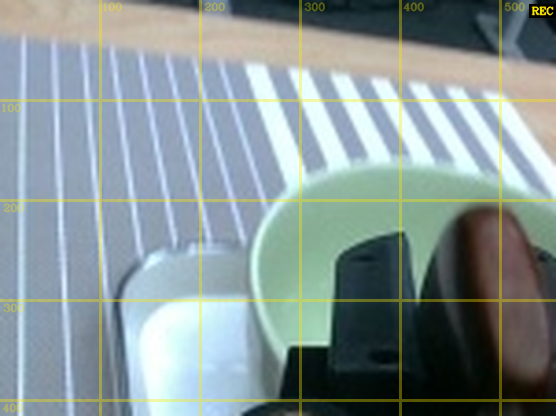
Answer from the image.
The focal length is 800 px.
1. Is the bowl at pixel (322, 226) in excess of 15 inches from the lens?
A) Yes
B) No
B
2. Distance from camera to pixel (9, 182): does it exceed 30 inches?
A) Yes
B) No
B
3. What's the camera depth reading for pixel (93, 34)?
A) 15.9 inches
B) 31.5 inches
A
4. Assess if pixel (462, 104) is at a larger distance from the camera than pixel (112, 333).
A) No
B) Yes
B
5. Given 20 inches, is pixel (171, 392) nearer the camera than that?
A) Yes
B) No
A
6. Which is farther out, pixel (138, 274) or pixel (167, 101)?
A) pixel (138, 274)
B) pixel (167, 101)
B
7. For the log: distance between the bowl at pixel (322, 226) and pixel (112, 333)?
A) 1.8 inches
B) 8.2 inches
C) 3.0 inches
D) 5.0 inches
C
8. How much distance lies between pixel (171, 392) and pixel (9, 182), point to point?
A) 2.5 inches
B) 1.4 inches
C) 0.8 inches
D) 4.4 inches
D
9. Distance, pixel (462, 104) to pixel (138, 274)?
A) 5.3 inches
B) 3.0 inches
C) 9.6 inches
C
